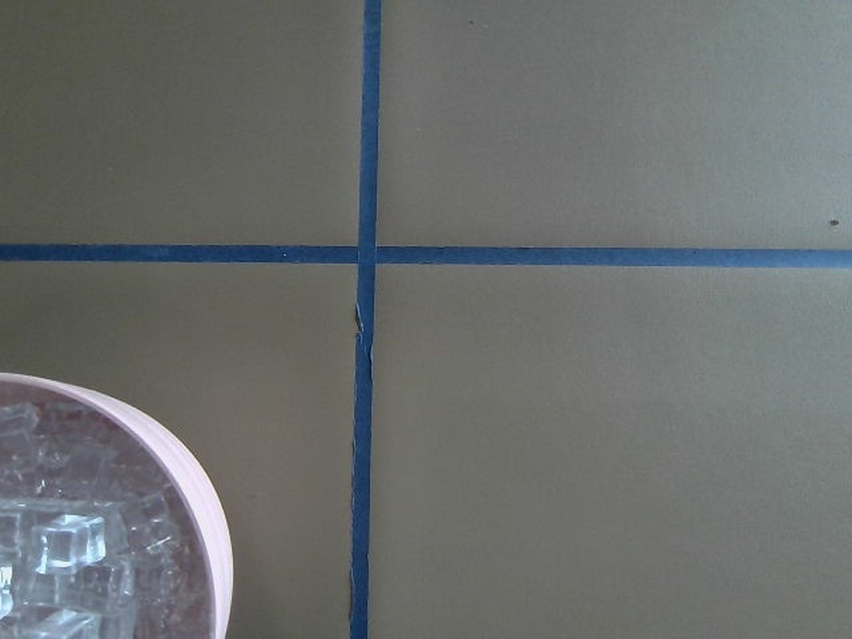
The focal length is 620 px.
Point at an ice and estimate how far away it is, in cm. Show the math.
Location: (69, 542)
Edges: (32, 544), (104, 544)
Size in pixels = 104 - 32 = 72 px
Physical size ≈ 3.5 cm
Distance from the camera = focal length * physical size / size in pixels = 620 * 3.5 / 72 = 30.1 cm
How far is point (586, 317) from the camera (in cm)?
34.8
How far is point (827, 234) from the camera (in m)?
0.34
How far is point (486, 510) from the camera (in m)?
0.35
